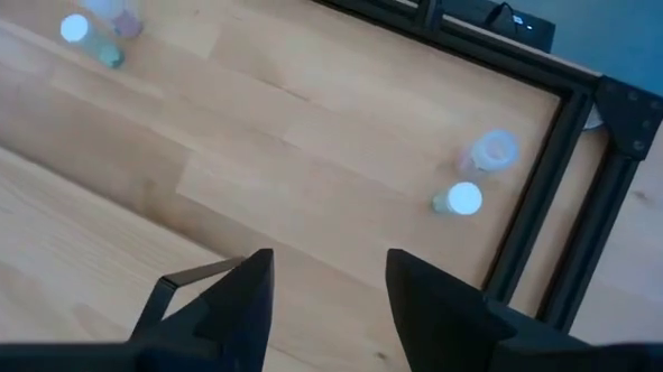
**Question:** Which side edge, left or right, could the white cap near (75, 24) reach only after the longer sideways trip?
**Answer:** right

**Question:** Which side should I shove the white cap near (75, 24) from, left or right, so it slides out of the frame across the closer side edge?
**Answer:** right

